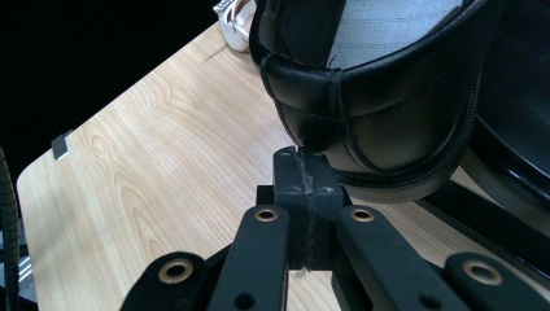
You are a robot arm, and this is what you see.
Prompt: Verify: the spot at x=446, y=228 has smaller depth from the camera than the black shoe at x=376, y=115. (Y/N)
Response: N.

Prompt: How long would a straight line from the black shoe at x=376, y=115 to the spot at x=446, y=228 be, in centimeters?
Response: It's about 18.2 centimeters.

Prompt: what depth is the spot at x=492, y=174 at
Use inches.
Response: Roughly 4.7 inches from the viewpoint.

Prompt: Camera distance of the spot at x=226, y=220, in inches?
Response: The spot at x=226, y=220 sits about 10.7 inches away.

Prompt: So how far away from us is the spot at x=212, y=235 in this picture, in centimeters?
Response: It's about 26.7 centimeters away.

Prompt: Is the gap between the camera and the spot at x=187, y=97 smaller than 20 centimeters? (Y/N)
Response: N.

